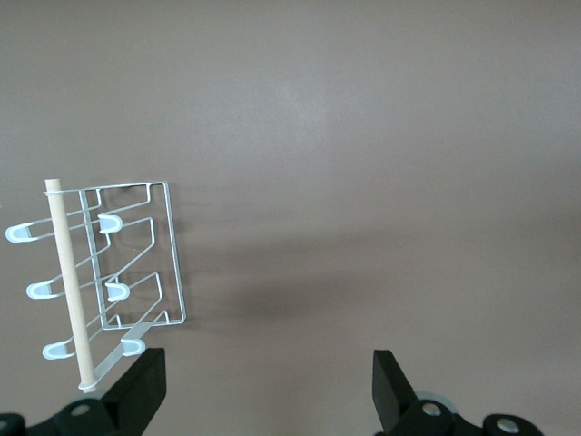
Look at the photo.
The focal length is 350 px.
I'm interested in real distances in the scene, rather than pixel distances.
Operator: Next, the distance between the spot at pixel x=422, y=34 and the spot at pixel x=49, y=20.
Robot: 535 mm
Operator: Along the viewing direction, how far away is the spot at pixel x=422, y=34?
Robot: 507 mm
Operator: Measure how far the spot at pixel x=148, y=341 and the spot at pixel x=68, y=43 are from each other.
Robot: 469 mm
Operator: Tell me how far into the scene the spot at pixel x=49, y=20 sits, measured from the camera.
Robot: 498 mm
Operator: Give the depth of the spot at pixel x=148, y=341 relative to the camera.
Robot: 576 mm
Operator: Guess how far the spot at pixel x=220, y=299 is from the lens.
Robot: 566 mm
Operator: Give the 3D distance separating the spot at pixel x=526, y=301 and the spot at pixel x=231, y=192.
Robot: 511 mm
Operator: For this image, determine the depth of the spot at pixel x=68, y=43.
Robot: 503 mm
